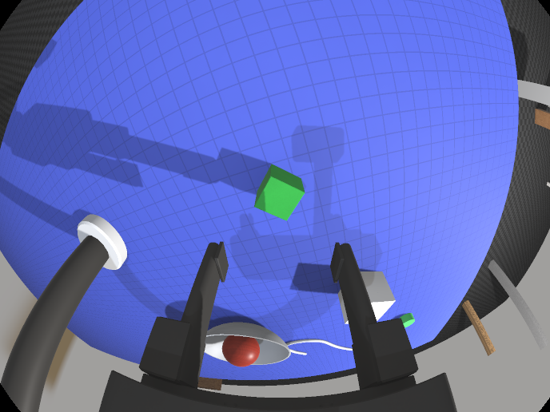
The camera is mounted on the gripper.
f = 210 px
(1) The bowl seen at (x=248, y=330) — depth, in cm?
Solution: 27.0 centimeters.
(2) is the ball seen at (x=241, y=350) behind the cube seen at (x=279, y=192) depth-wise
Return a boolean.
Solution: True
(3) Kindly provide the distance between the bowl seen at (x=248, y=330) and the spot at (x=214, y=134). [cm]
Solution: 27.0 centimeters.
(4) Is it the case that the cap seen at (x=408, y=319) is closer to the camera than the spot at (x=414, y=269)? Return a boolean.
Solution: False
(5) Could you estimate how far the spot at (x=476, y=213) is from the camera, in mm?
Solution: 201 millimeters.
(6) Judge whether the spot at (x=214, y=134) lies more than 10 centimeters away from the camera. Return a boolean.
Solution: True
